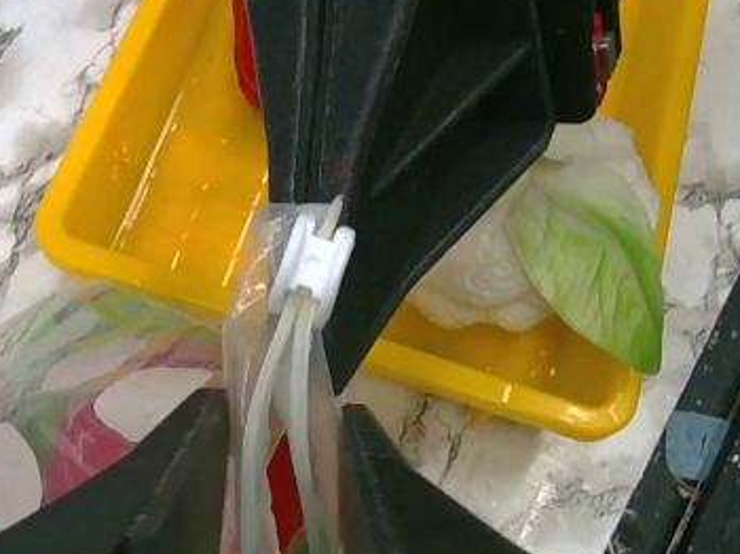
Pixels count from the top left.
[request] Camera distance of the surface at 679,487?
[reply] ~387 mm.
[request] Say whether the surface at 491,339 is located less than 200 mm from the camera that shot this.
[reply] Nope.
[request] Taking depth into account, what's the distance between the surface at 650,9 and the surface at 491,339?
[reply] ~198 mm.
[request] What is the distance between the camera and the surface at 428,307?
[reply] ~344 mm.
